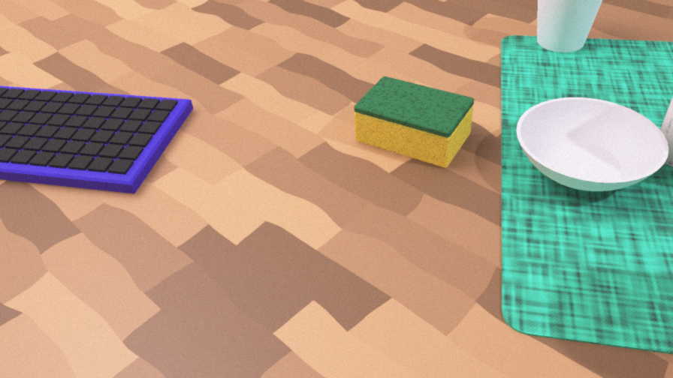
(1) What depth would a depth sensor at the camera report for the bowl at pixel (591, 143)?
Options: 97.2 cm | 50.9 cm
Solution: 50.9 cm
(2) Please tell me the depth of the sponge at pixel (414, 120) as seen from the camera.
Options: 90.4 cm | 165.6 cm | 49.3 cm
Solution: 49.3 cm
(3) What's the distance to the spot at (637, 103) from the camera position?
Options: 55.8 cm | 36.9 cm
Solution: 55.8 cm
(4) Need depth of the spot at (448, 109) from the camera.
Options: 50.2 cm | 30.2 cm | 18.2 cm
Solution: 50.2 cm
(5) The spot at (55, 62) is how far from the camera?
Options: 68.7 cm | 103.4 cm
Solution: 68.7 cm
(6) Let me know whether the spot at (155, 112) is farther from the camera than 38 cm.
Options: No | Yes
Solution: Yes
